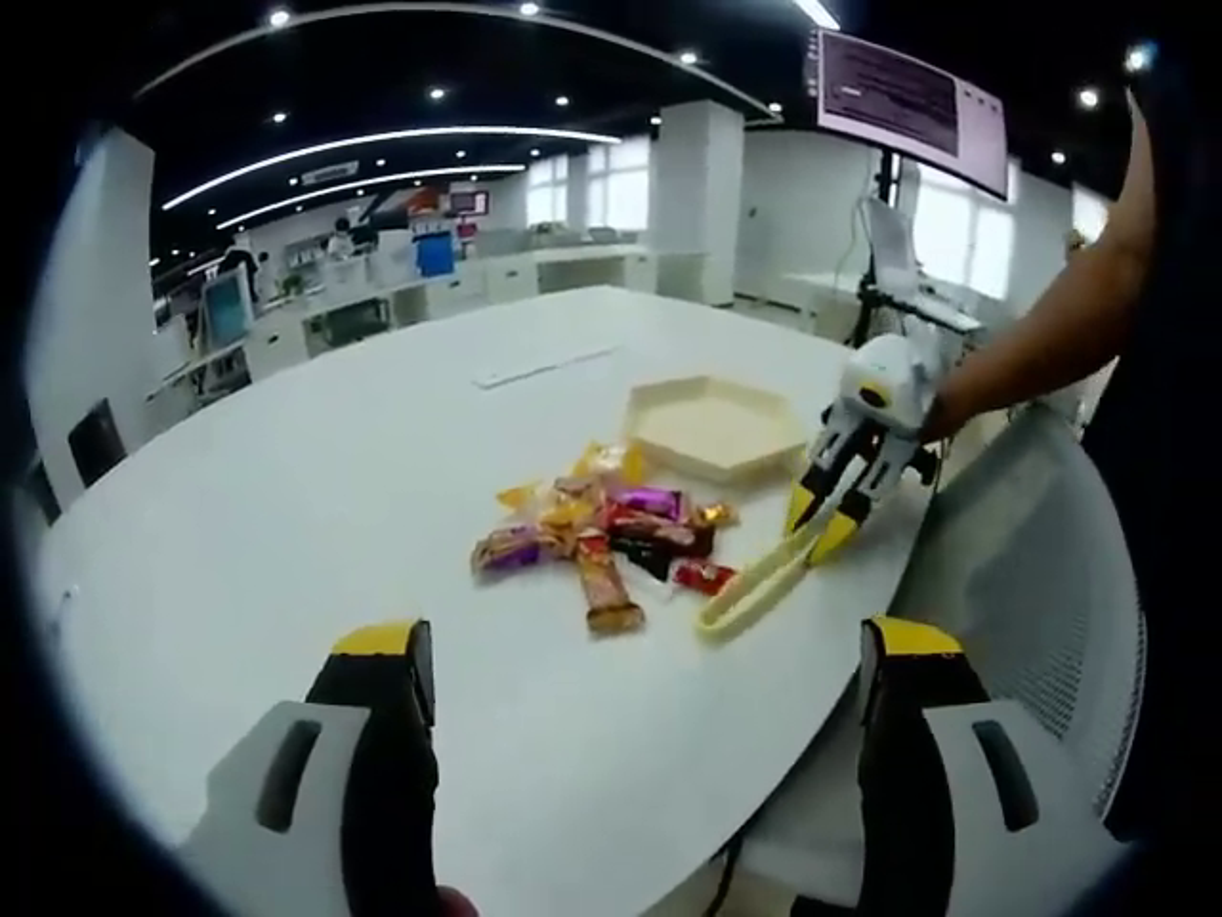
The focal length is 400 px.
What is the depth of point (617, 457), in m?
0.378
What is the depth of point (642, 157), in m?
4.635
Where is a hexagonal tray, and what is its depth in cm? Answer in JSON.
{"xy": [711, 428], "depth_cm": 47.4}
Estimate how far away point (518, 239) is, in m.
3.601
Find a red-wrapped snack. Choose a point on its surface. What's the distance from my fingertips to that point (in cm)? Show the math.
Where the fingertips would meet: at (633, 608), depth ≈ 12.4 cm
Red-wrapped snack: at (707, 577), depth ≈ 27.4 cm
Forward = object depth - fingertip depth = 27.4 - 12.4 = 15.0 cm
Right of the fingertips ≈ 4.9 cm
Down from the fingertips ≈ 3.8 cm
Total distance = sqrt(forward^2 + right^2 + down^2) = sqrt(15.0^2 + 4.9^2 + 3.8^2) = 16.2 cm
